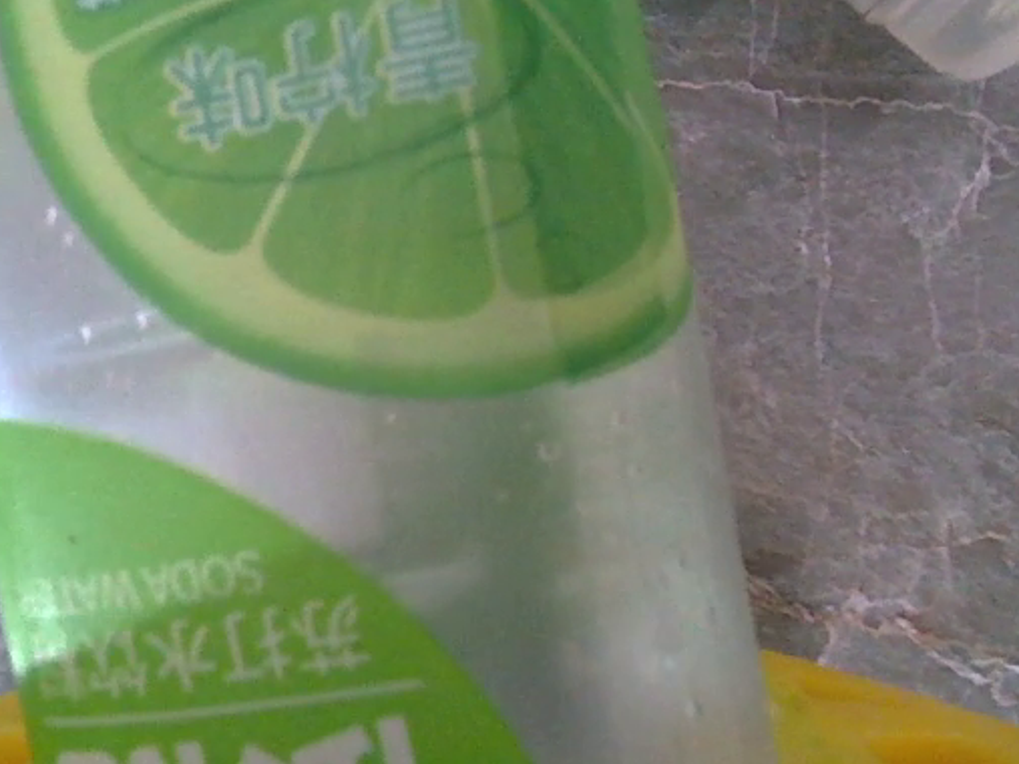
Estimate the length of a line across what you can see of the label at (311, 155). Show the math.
Physical span ≈ 4.1 cm
Edges: (39, 155), (666, 155)
Span in the image = 666 − 39 = 627 px
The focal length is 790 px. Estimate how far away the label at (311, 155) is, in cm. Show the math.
Depth = focal length × physical span / span in the image = 790 × 4.1 / 627 = 5.2 cm
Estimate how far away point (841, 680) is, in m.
0.080
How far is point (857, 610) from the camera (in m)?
0.101
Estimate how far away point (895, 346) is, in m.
0.099
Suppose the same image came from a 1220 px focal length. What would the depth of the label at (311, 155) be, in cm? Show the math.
Depth = focal length × physical span / span in the image = 1220 × 4.1 / 627 = 8.0 cm
